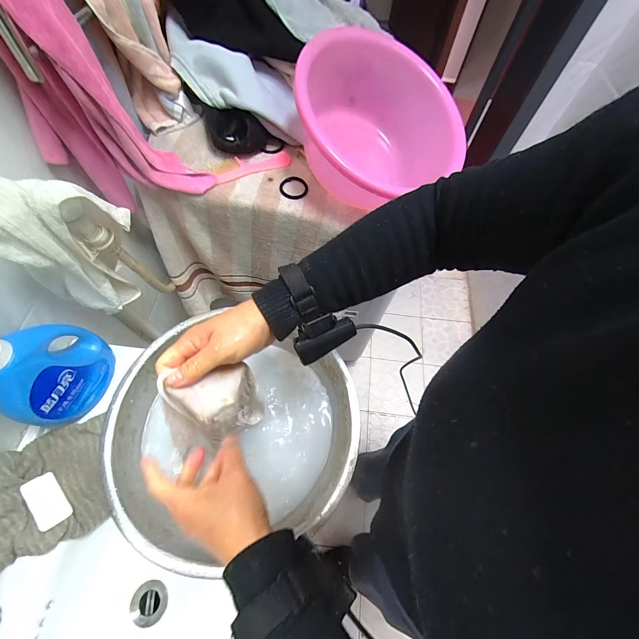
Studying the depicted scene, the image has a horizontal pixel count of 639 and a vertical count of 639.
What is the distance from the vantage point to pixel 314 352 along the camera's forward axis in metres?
0.329

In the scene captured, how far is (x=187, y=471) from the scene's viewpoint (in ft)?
1.091

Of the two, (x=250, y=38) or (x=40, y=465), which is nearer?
(x=40, y=465)

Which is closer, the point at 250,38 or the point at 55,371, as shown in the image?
the point at 55,371

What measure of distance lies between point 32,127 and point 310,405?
593 mm

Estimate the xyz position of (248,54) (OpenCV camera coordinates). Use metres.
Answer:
(-0.138, -0.518, 0.590)

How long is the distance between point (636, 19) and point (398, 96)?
814 millimetres

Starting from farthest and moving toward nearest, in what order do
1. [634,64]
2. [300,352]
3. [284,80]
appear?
[634,64] > [284,80] > [300,352]

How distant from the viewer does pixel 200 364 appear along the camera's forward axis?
0.285 metres

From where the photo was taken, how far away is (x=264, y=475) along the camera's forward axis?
460mm

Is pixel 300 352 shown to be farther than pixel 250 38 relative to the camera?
No

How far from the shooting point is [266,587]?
0.223m

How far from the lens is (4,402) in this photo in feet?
1.324

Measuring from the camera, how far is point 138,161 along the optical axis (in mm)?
508

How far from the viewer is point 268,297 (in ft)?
0.999

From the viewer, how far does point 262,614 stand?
0.212 metres

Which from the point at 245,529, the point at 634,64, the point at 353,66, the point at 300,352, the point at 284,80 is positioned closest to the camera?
the point at 245,529

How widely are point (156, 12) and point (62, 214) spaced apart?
0.459 meters

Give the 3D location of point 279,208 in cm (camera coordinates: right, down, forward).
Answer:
(-7.7, -21.4, 58.2)

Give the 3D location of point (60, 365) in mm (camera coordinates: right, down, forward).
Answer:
(-382, 68, 446)

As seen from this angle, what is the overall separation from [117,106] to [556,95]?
1.239m

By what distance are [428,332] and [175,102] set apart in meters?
1.361

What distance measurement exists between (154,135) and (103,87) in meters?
0.174
